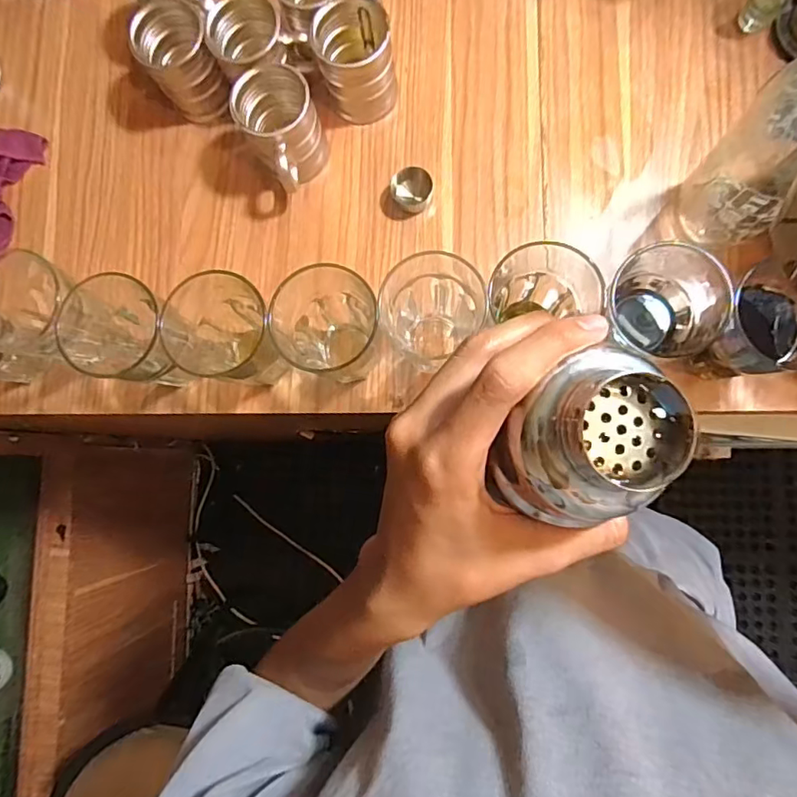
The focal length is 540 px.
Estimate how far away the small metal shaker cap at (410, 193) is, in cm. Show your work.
Endpoints: (410, 166), (411, 215)
Real size: about 5.0 cm
Size in the image = sqrt((411 - 410)^2 + (215 - 166)^2) = 49 px
Depth = focal length * real size / size in the image = 540 * 5.0 / 49 = 55.1 cm
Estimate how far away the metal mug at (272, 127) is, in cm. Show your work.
Endpoints: (247, 71), (317, 176)
Real size: about 12.6 cm
Size in the image = sqrt((317 - 247)^2 + (176 - 71)^2) = 126 px
Depth = focal length * real size / size in the image = 540 * 12.6 / 126 = 54.0 cm
